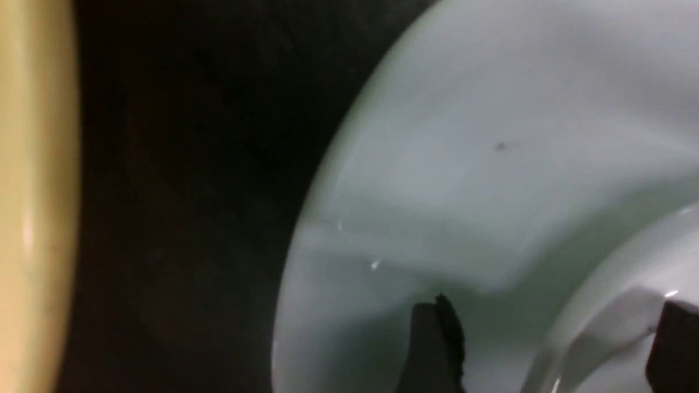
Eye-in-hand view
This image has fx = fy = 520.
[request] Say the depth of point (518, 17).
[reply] 110 mm
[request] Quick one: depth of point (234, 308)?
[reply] 141 mm
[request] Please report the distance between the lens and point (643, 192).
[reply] 123 mm
